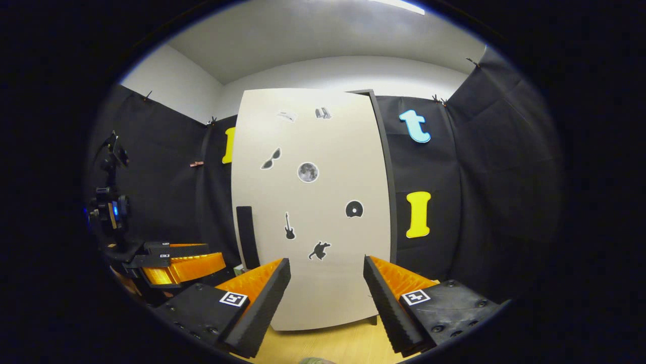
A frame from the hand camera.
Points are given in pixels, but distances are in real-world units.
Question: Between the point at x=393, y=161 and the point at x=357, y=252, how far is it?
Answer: 0.740 m.

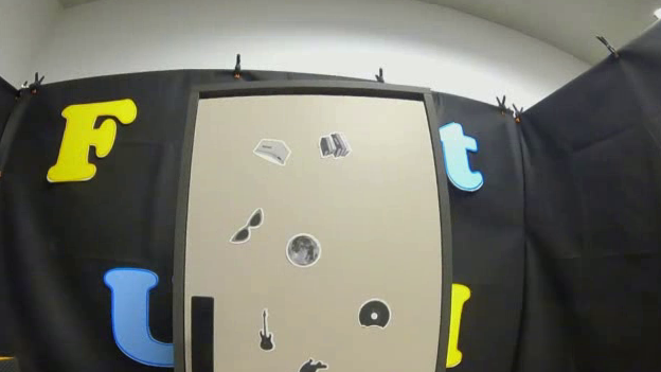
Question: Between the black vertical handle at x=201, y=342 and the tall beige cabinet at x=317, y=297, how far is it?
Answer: 0.169 m.

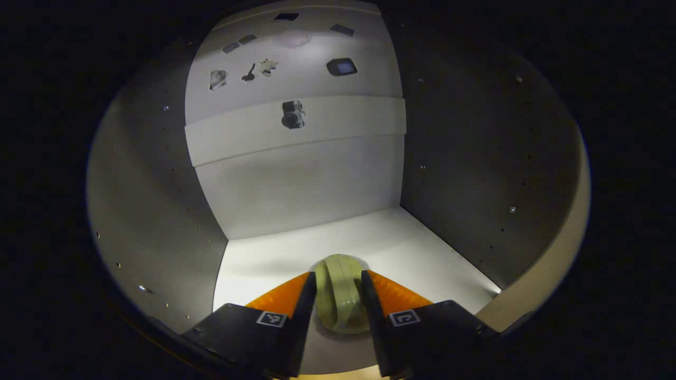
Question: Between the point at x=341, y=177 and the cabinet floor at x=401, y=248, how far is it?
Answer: 0.162 m.

